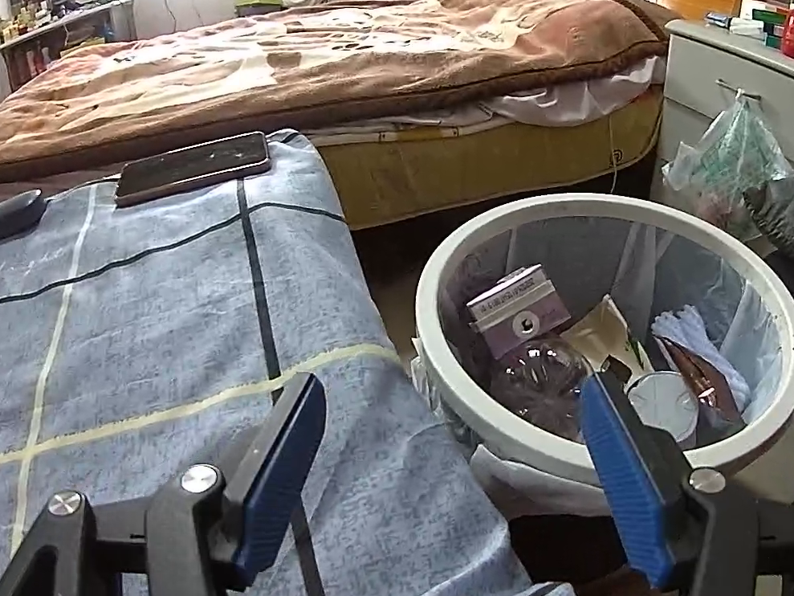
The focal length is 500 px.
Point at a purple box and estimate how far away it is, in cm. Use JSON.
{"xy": [512, 304], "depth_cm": 28.0}
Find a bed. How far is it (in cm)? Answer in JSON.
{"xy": [314, 62], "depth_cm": 99.5}
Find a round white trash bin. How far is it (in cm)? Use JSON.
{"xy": [611, 204], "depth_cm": 36.5}
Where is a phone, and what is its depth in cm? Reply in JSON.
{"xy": [193, 170], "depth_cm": 41.8}
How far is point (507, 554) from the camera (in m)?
0.165
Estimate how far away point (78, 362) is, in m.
0.231
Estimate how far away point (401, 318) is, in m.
1.019
